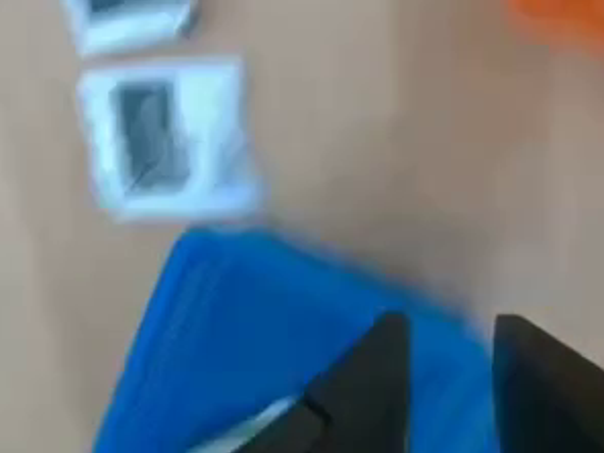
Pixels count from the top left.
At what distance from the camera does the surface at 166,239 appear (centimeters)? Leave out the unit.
24.0
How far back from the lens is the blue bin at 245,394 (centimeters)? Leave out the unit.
21.9
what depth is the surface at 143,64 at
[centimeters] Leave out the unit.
22.6
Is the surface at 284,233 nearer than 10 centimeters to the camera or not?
no
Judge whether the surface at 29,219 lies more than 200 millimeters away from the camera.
yes
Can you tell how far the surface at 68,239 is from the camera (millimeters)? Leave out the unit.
245
